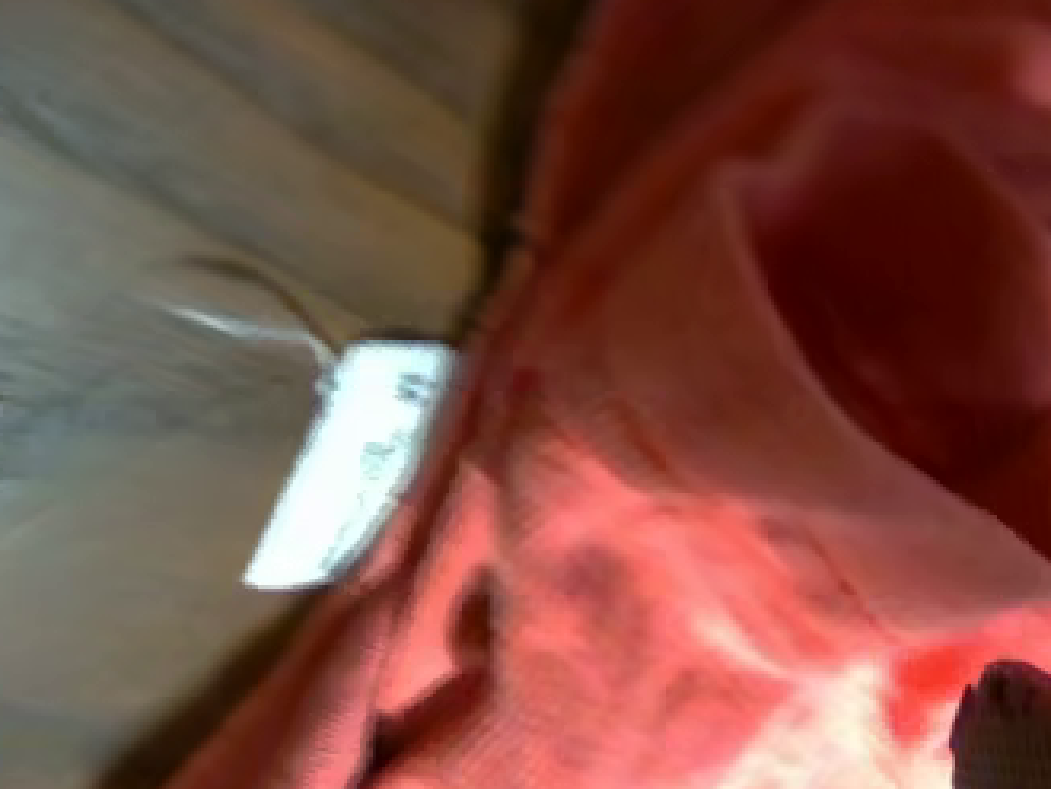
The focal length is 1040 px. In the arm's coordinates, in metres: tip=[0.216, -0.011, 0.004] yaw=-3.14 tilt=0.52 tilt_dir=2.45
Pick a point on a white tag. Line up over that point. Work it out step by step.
White tag: pixel (367, 437)
Spot straight below the gripper: (459, 721)
Gap right in the image ≈ -0.001 m
Gap up in the image ≈ 0.018 m
Image right, in the arm's axes = (cos(yaw), sin(yaw)) = (cos(-3.14), sin(-3.14)) = (-1.000, -0.002)
Image up, in the arm's axes = (-sin(yaw), cos(yaw)) = (0.002, -1.000)
Move = gap right · image right + gap up · image up = -0.001 · (-1.000, -0.002) + 0.018 · (0.002, -1.000) = (0.001, -0.018) m
New position = tip + move = (0.216, -0.011) + (0.001, -0.018) = (0.217, -0.029) m
Length of the move = √(0.001² + (-0.018)²) = 0.018 m
Lined up to begin with (within 0.02 m)? 0.018 < 0.02, so yes
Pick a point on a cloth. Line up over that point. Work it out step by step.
Cloth: pixel (995, 36)
Spot straight below the gripper: (459, 721)
Gap right in the image ≈ 0.037 m
Gap up in the image ≈ 0.060 m
Image right, in the arm's axes = (cos(yaw), sin(yaw)) = (cos(-3.14), sin(-3.14)) = (-1.000, -0.002)
Image up, in the arm's axes = (-sin(yaw), cos(yaw)) = (0.002, -1.000)
Move = gap right · image right + gap up · image up = 0.037 · (-1.000, -0.002) + 0.060 · (0.002, -1.000) = (-0.037, -0.060) m
New position = tip + move = (0.216, -0.011) + (-0.037, -0.060) = (0.179, -0.071) m
Length of the move = √((-0.037)² + (-0.060)²) = 0.070 m
Lined up to begin with (within 0.02 m)? 0.070 ≥ 0.02, so no
